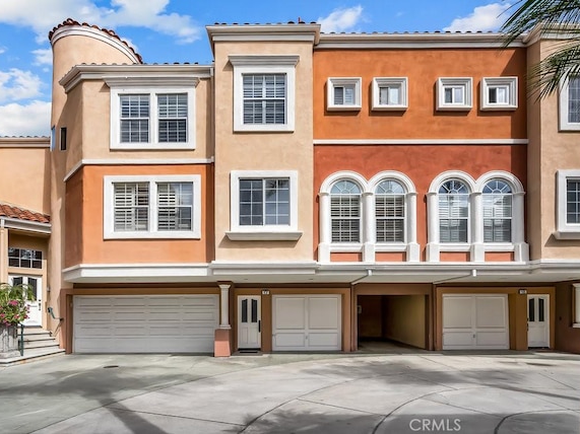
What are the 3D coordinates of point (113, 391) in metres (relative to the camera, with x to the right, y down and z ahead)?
(-3.77, 3.73, 10.94)

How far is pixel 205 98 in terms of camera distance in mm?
15580

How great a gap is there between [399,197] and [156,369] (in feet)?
27.9

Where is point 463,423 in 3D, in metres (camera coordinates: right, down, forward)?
(2.79, 3.32, 8.36)

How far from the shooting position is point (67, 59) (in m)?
18.3

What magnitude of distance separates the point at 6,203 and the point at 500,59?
17.6 m

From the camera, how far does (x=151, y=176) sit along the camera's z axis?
15409 millimetres

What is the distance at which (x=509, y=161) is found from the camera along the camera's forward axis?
51.1 ft

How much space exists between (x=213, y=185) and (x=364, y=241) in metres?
4.77

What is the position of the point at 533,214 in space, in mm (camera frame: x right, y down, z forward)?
(7054, -74, 15096)

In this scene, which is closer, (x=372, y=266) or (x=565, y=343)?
(x=372, y=266)

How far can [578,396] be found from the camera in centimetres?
1070

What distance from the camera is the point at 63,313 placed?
17.3 metres

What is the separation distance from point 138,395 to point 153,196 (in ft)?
21.6

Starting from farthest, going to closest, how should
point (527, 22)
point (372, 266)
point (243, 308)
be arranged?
point (243, 308), point (372, 266), point (527, 22)

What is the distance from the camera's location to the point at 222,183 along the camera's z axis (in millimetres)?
14896

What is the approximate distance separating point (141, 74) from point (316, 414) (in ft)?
37.0

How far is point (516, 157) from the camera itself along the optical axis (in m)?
15.6

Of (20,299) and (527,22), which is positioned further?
(20,299)

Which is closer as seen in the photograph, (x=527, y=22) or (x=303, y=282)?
(x=527, y=22)

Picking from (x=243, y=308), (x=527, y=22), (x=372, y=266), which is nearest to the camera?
(x=527, y=22)

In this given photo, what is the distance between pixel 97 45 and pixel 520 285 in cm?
1730

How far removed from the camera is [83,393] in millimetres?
10749
